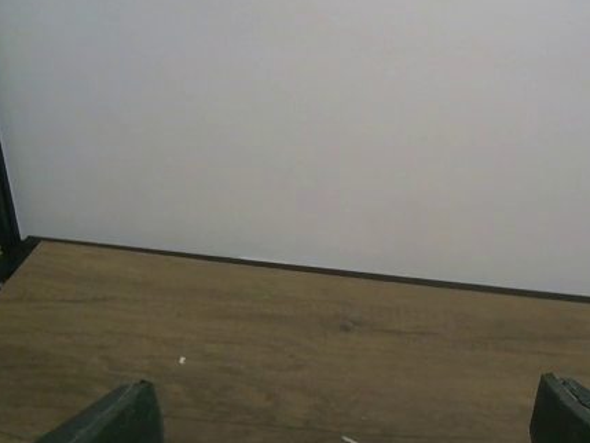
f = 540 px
Looking through the camera, the spot at pixel (x=74, y=143) is about 655 mm away.
Checking the spot at pixel (x=151, y=377) against the spot at pixel (x=278, y=288), the farther from the camera turns out to be the spot at pixel (x=278, y=288).
The camera is separated from the spot at pixel (x=304, y=369) by 549 mm.
In camera coordinates, the spot at pixel (x=169, y=357) has a depth of 549 mm.
